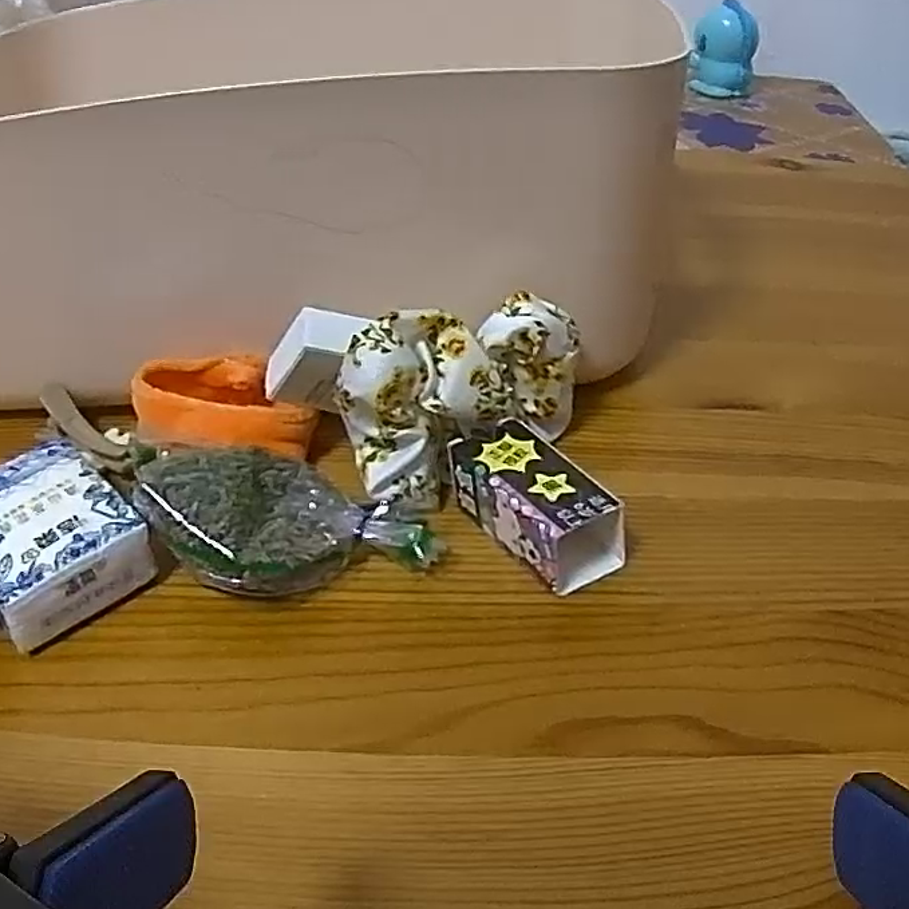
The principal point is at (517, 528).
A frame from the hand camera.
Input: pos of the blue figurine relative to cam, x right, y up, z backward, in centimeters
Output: (13.6, 34.1, -60.3)
